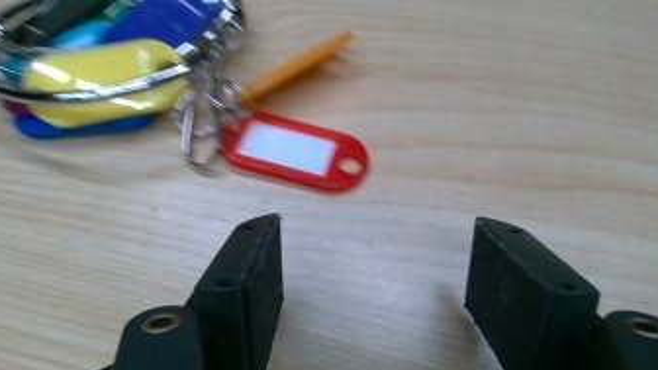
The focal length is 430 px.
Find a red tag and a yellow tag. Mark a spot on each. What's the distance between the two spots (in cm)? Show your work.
Red tag: pixel (277, 147), depth ~ 13.4 cm
Yellow tag: pixel (85, 69), depth ~ 12.6 cm
Difference in the image plane ~ 6.0 cm
Depth difference = 13.4 - 12.6 = 0.8 cm
Total distance = sqrt(difference in the image plane**2 + depth difference**2) = sqrt(6.0**2 + 0.8**2) = 6.1 cm
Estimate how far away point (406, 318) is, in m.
0.11
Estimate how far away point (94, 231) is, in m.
0.12
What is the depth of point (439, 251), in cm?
12.2
